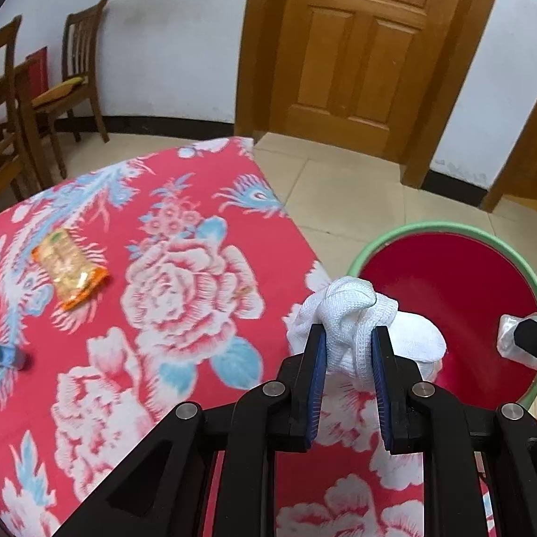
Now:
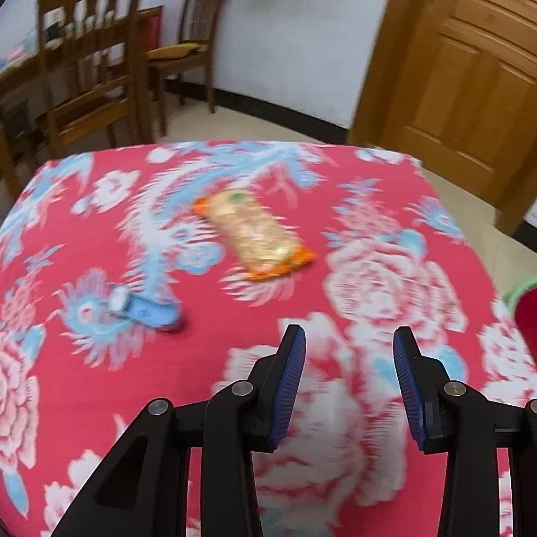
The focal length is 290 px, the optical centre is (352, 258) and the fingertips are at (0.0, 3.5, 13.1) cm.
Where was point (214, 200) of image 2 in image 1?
[41, 246]
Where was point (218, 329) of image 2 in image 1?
[50, 360]
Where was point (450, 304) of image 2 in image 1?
[245, 289]
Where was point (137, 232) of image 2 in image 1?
[4, 291]
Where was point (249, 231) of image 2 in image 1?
[61, 267]
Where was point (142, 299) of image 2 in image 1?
[7, 348]
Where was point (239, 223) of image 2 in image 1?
[55, 261]
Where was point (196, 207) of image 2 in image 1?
[33, 256]
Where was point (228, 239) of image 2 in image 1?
[52, 278]
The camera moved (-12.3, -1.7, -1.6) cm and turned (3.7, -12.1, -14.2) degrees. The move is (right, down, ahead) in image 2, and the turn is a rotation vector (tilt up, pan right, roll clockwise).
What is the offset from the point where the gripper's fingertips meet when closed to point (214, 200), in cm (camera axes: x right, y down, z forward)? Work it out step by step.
Same point in image 1: (41, 246)
Lens distortion: too large to triangulate
Depth: about 22.0 cm
Right of the camera: about -11.5 cm
Down from the camera: about -4.8 cm
From the fingertips = (right, down, depth) - fingertips = (-11.5, -4.8, 22.0) - (0.0, 3.5, 13.1) = (-11.5, -8.3, 8.9) cm
Is that point where the fingertips would close? no
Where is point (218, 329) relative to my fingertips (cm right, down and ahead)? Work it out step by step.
Same point in image 1: (50, 360)
Lens distortion: too large to triangulate
Depth: about 17.3 cm
Right of the camera: about -8.8 cm
Down from the camera: about 4.7 cm
From the fingertips = (right, down, depth) - fingertips = (-8.8, 4.7, 17.3) - (0.0, 3.5, 13.1) = (-8.8, 1.2, 4.2) cm
Is that point where the fingertips would close? no
